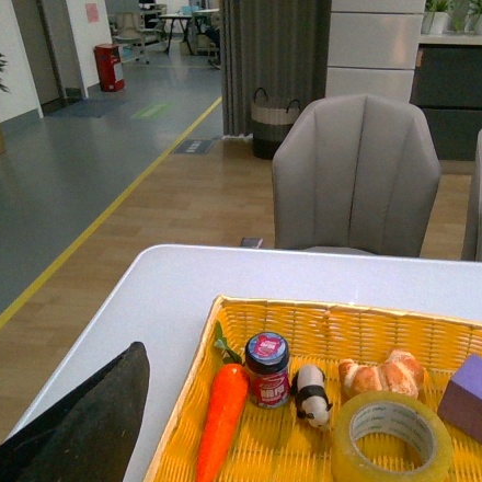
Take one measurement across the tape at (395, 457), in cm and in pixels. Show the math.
Physical span ≈ 10.2 cm
Endpoints: (333, 441), (448, 471)
Span in the image = √((448 - 333)² + (471 - 441)²) = 119 px
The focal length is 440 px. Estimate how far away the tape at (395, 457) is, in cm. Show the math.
Depth = focal length × physical span / span in the image = 440 × 10.2 / 119 = 37.7 cm
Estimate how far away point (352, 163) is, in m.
1.158
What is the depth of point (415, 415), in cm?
43.0
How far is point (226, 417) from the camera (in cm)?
44.8
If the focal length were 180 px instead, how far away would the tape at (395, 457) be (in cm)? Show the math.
Depth = focal length × physical span / span in the image = 180 × 10.2 / 119 = 15.4 cm
